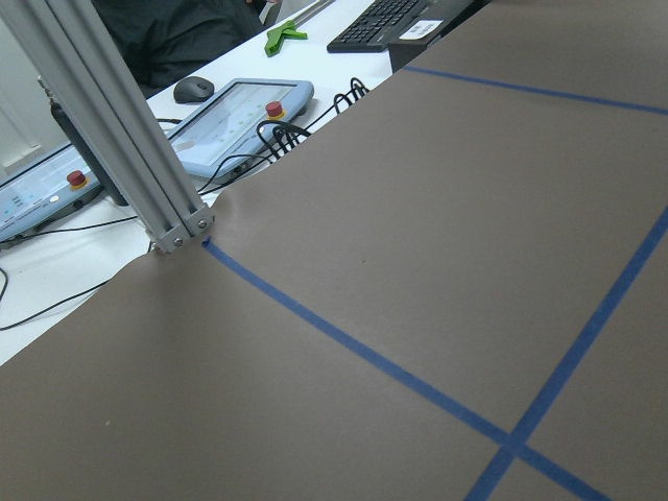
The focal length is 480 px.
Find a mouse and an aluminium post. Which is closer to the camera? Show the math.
Mouse: at (193, 88), depth ≈ 100.2 cm
Aluminium post: at (115, 137), depth ≈ 44.4 cm
Comparison: 44.4 < 100.2
Closer: aluminium post
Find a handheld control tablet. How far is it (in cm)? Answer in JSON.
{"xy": [235, 110], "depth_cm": 88.3}
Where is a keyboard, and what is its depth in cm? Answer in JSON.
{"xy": [390, 20], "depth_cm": 103.6}
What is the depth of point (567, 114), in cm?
52.3
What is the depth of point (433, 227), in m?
0.452
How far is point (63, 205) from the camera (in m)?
0.774
